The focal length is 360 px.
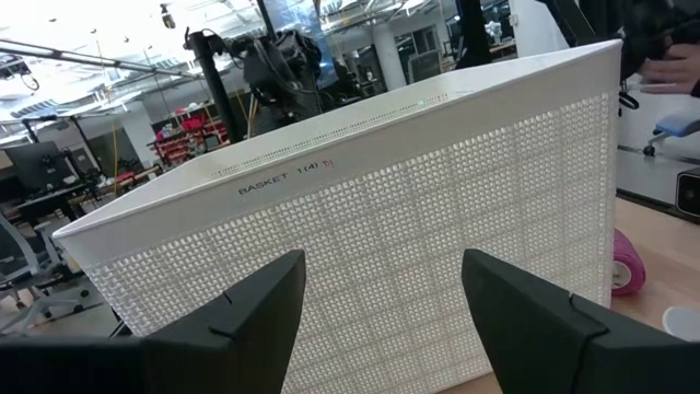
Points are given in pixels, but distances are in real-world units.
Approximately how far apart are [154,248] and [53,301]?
4.308m

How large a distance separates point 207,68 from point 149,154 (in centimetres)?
419.9

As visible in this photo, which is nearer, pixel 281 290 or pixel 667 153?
pixel 281 290

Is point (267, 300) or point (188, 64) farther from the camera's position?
point (188, 64)

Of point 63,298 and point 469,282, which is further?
point 63,298

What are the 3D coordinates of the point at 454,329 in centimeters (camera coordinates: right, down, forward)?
(6.0, 7.6, 20.8)

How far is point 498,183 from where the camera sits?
0.175 m

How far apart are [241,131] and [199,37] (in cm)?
31.4

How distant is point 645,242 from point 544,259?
0.833 ft

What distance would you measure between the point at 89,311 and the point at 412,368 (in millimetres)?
3931

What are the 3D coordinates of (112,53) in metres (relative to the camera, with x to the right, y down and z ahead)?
(-2.910, -1.776, 4.227)

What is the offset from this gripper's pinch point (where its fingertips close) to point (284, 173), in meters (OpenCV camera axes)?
(-0.040, -0.031, 0.044)

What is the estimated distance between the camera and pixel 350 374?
205 mm

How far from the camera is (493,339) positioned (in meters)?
0.086

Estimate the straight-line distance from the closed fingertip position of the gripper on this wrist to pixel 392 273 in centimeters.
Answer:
7.7

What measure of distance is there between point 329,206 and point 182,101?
16.900ft

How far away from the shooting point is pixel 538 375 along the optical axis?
0.227 feet

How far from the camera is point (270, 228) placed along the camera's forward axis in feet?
0.532

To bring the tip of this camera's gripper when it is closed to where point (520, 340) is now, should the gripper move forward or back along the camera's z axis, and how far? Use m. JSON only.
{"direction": "back", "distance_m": 0.034}

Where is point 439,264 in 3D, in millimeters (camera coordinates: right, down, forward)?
(45, 34, 187)

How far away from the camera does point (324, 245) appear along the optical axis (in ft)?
0.560

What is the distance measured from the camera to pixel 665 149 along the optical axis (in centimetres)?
52.6

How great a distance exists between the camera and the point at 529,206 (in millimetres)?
184

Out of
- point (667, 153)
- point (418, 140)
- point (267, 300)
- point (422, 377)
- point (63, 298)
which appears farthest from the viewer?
point (63, 298)

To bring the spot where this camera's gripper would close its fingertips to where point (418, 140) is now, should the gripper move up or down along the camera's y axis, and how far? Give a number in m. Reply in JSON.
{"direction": "up", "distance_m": 0.045}

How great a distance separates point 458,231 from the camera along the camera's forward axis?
18.1 cm

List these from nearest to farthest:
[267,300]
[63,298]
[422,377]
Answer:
[267,300], [422,377], [63,298]
